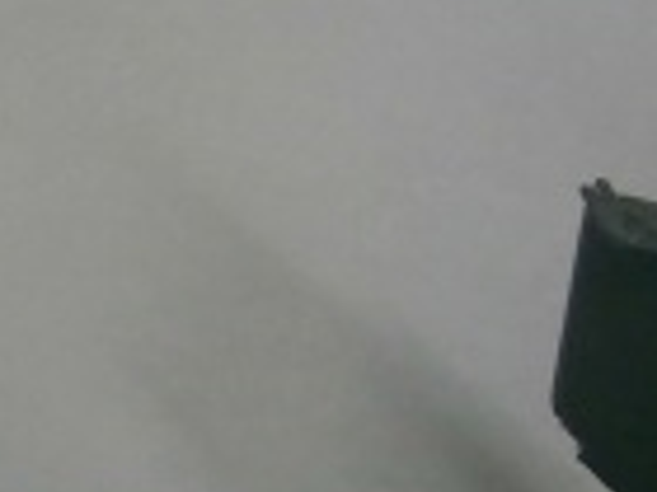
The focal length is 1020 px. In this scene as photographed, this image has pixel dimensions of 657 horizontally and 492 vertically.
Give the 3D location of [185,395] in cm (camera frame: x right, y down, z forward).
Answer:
(-2.1, 2.2, 15.0)

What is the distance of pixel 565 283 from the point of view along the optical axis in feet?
0.493

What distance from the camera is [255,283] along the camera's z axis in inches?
6.19

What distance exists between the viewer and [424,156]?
0.535ft

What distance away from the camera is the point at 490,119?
0.165 meters

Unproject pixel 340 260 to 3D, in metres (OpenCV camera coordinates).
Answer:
(0.001, 0.002, 0.157)

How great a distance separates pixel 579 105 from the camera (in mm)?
163

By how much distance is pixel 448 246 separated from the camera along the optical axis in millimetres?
155

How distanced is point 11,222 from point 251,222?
42 mm

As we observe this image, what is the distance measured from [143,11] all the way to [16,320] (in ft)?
0.210

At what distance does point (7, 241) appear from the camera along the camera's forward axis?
0.167 meters

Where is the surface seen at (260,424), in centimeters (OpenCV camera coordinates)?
(-1.0, 2.5, 14.6)

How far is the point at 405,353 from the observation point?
0.487 feet

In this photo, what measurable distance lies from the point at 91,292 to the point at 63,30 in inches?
2.24

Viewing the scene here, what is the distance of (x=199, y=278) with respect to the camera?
15.9cm
